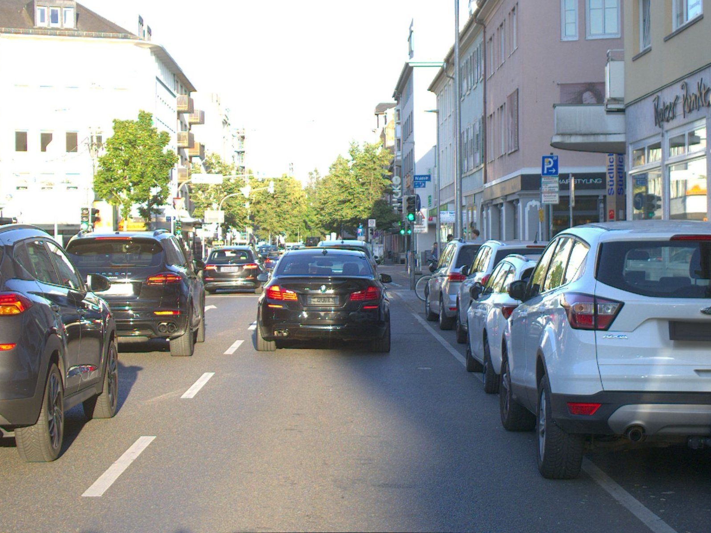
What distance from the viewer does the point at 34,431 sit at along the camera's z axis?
395 inches

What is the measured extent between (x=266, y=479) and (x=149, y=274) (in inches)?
388

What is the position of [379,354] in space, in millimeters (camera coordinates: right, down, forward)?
(339, 1216, 21222)

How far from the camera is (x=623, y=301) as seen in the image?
360 inches

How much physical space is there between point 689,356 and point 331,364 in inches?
425

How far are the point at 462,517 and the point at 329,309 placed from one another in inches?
465

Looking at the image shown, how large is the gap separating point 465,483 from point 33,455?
9.47ft

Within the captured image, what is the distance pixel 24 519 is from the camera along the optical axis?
8.47 metres

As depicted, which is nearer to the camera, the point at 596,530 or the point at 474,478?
the point at 596,530

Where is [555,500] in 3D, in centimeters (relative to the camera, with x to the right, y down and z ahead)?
(121, 140, 920)

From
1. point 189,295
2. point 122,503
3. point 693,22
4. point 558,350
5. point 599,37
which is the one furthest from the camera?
point 599,37

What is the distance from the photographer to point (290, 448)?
457 inches

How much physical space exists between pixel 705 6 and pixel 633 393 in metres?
20.5

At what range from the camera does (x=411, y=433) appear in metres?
12.6

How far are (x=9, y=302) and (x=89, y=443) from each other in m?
2.20

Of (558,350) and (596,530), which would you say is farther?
(558,350)

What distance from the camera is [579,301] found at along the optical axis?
930 cm

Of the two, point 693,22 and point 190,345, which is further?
point 693,22

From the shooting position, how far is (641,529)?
8371 mm

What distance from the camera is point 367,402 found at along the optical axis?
591 inches

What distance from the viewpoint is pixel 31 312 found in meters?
9.88

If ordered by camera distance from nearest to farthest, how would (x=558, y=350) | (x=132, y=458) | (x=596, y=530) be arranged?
(x=596, y=530) < (x=558, y=350) < (x=132, y=458)

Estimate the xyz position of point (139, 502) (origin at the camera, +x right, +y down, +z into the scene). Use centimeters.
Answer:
(-129, 140, 907)
